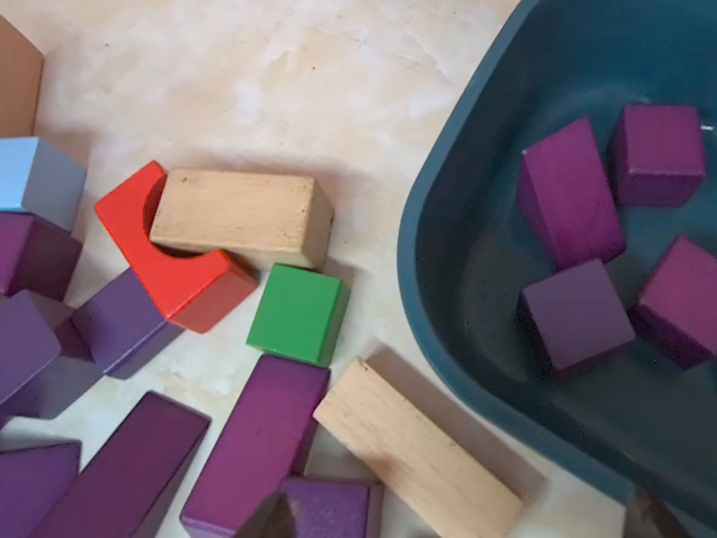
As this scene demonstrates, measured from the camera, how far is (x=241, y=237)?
21.6 centimetres

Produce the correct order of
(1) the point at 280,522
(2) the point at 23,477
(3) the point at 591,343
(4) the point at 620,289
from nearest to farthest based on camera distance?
(1) the point at 280,522 < (3) the point at 591,343 < (4) the point at 620,289 < (2) the point at 23,477

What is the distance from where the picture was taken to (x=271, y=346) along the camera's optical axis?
21.6 cm

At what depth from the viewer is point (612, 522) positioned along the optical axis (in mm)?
188

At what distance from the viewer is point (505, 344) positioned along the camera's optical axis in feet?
0.691

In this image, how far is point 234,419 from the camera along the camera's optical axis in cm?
21.4

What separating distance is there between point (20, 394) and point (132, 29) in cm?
17.5

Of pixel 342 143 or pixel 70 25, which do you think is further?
pixel 70 25

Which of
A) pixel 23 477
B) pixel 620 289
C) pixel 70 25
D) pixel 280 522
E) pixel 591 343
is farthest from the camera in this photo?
pixel 70 25

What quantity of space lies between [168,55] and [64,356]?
0.146m

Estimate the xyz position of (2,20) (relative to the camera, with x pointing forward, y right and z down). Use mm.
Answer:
(274, -160, -108)

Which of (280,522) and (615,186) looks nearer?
(280,522)

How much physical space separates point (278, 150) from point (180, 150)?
0.152 feet

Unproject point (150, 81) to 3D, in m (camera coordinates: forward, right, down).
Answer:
(0.284, -0.099, -0.087)

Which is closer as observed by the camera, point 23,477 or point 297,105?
point 23,477

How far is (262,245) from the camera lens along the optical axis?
0.213m

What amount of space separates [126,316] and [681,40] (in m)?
0.238

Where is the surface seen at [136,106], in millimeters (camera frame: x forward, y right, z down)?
(281, -104, -75)

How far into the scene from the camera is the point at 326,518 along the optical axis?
182 millimetres

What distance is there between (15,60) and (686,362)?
0.317 m

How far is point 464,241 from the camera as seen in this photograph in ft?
0.704

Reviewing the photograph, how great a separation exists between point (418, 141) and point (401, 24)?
0.065m

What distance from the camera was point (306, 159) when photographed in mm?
255
